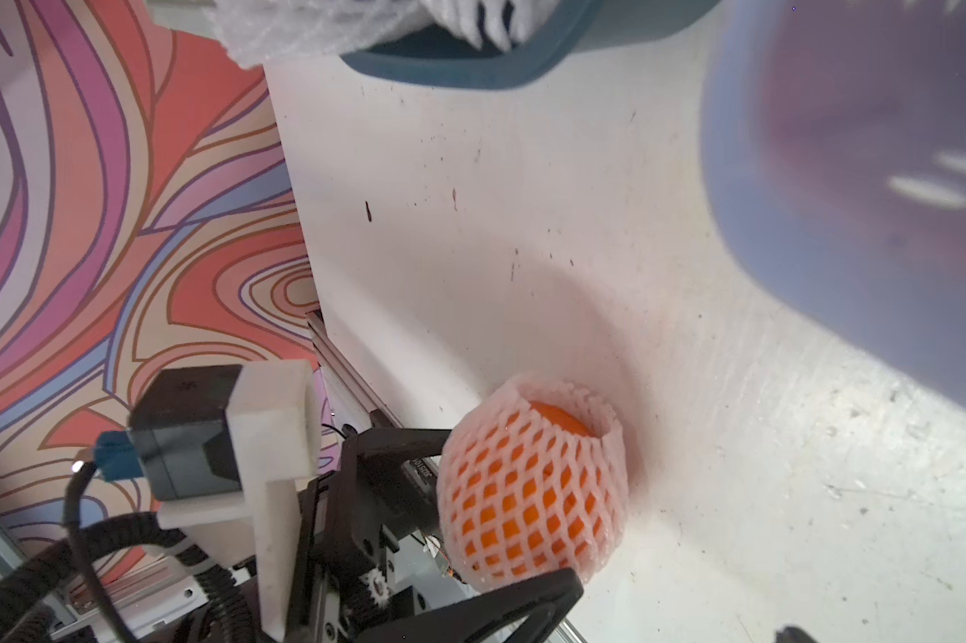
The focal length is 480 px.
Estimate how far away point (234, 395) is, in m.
0.15
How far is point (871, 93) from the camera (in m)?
0.11
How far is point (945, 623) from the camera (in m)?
0.14
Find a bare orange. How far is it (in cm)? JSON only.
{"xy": [555, 417], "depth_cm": 20.6}
